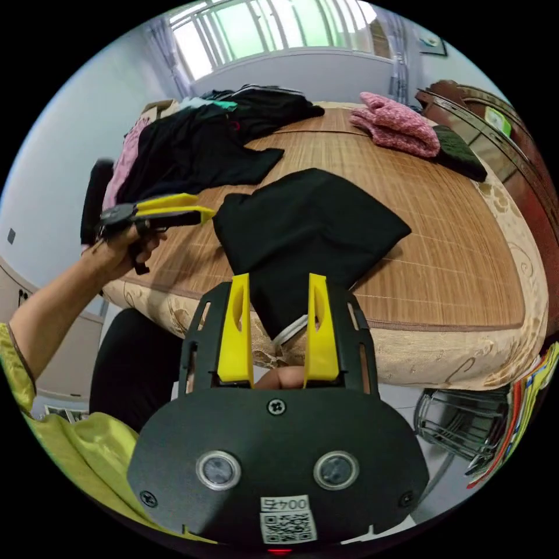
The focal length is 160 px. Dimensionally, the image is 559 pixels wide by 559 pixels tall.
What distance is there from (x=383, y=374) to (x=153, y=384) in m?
0.403

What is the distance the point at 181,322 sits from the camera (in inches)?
9.17

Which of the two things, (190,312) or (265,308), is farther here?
(190,312)

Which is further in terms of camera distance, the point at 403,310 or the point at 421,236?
the point at 421,236

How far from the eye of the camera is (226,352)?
0.220ft

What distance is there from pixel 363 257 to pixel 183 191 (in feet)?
1.527

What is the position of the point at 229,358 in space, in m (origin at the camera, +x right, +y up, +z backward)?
(-0.021, -0.034, -0.065)

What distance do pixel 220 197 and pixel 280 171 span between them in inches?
6.00

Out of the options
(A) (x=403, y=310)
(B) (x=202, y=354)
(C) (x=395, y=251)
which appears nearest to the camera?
(B) (x=202, y=354)

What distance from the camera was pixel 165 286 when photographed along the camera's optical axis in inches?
9.84

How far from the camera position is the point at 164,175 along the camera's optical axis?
348mm

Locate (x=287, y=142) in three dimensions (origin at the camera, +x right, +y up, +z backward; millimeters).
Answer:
(27, 432, -394)

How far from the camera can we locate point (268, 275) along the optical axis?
7.90 inches

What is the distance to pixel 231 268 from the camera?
0.237m

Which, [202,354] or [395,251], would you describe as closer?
[202,354]

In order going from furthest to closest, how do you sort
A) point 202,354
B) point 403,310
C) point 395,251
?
point 395,251 → point 403,310 → point 202,354

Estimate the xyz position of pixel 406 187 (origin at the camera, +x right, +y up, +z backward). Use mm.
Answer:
(278, 207, -251)

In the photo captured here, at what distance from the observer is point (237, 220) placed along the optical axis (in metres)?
0.234

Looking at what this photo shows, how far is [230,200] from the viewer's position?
255 millimetres

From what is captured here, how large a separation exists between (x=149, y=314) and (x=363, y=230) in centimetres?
39.8

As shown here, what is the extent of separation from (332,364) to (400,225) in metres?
0.207

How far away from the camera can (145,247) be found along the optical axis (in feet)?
0.577

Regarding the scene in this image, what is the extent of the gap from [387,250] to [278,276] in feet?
0.459
